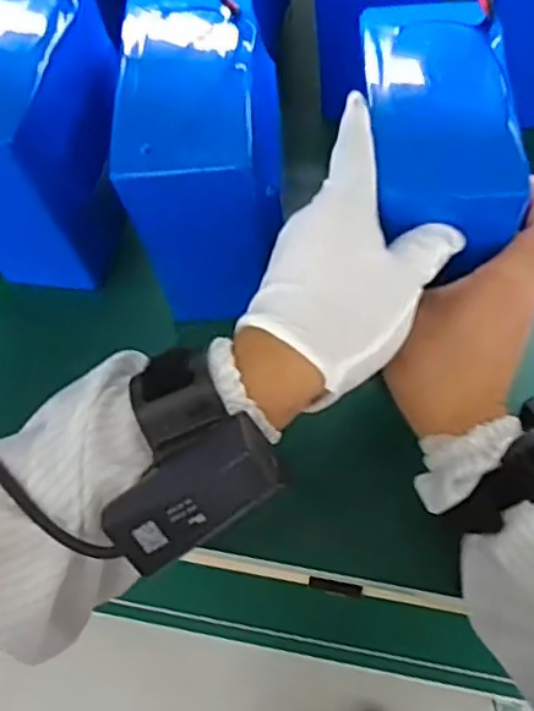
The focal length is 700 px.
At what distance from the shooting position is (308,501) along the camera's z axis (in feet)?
1.233

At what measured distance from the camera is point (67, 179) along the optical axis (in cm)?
43.2

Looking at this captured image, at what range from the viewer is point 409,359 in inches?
13.79

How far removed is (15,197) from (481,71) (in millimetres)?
275

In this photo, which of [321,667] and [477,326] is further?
[321,667]

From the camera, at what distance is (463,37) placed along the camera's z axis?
0.375 meters

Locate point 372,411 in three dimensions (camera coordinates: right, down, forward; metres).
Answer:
(0.060, 0.032, 0.384)

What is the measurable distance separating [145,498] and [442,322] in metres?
0.174

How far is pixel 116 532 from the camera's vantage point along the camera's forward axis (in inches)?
10.34

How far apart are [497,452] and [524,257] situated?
100 millimetres

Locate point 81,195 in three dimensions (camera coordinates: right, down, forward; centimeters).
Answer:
(-11.4, -9.9, 44.6)

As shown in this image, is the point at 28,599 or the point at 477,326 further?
the point at 477,326

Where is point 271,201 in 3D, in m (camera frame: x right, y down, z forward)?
(0.004, -0.082, 0.375)

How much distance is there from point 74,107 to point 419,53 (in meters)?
0.201

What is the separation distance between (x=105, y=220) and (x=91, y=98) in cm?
8.0

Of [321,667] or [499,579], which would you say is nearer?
[499,579]

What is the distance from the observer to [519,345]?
1.185ft

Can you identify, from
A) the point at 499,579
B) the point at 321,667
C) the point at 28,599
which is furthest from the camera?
the point at 321,667

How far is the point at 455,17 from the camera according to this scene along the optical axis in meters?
0.374

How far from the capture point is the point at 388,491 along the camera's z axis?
379 mm

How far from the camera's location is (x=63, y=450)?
289 mm

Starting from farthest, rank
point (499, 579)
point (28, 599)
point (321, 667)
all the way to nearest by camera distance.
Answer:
point (321, 667), point (499, 579), point (28, 599)
